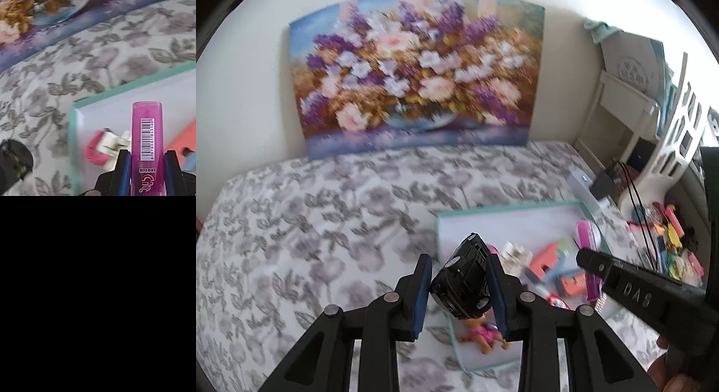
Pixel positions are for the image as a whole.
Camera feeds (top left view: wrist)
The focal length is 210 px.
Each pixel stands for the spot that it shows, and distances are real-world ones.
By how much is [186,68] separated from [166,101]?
0.056 m

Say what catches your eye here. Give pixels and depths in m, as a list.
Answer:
- pink lighter (147, 163): 0.115 m

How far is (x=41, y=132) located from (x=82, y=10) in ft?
0.907

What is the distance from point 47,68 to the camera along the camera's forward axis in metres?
0.462

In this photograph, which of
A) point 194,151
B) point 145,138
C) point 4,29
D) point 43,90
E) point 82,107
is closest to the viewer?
point 145,138

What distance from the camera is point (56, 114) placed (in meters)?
0.374

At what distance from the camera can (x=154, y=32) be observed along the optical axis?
1.207 ft

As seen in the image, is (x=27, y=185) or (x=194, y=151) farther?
(x=27, y=185)

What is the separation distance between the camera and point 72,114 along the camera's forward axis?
31.9cm

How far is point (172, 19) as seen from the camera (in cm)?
36.8

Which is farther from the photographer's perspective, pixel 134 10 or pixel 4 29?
pixel 4 29

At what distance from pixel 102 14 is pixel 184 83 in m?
0.267

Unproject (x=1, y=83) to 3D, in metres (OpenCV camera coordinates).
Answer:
(-0.275, -0.041, 0.543)

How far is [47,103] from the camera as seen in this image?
1.312 ft

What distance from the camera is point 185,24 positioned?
34.7 centimetres

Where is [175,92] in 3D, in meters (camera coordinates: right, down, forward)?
(0.111, -0.009, 0.283)

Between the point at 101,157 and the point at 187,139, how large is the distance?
0.105 m

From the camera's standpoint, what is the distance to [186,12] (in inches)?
14.24
